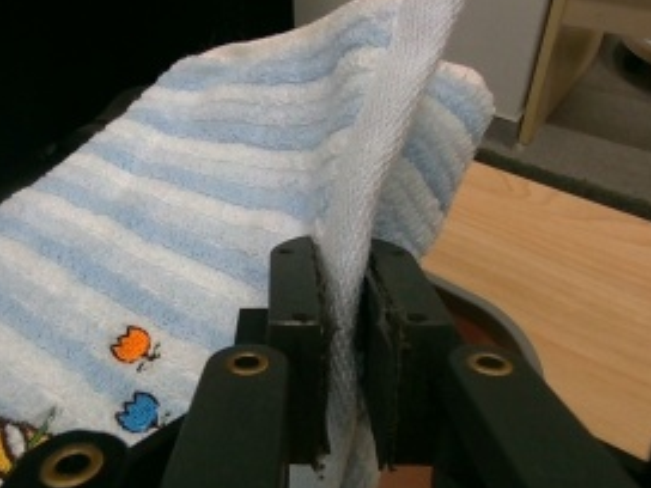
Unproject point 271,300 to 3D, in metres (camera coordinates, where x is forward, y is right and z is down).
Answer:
(0.081, -0.009, 0.009)

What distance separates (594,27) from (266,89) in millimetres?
1238

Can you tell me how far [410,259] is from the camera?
9.6cm

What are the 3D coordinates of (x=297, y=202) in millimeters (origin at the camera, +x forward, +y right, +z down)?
(120, -6, -10)

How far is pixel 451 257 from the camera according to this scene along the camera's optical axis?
33.1cm

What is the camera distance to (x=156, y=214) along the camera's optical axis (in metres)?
0.123

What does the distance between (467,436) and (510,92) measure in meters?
1.386

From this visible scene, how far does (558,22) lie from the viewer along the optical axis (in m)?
1.179

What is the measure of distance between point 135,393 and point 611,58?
6.398 feet

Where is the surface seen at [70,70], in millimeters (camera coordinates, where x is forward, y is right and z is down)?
(1016, -515, -350)

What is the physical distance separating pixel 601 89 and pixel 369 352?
173.8 centimetres

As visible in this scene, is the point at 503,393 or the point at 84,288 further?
the point at 84,288

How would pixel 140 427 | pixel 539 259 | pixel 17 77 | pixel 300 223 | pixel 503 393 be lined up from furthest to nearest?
pixel 17 77 → pixel 539 259 → pixel 300 223 → pixel 140 427 → pixel 503 393

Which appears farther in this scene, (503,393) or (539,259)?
(539,259)

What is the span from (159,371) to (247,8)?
122.3 cm

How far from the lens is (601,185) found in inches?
49.91

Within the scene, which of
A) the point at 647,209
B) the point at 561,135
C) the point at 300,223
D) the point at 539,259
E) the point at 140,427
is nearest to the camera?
the point at 140,427

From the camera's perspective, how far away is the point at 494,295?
0.307 meters

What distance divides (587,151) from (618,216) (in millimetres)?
1138

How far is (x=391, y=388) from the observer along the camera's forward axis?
0.250ft

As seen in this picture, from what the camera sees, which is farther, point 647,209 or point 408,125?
point 647,209

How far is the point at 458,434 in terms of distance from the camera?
0.065m

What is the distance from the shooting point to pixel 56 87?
40.04 inches
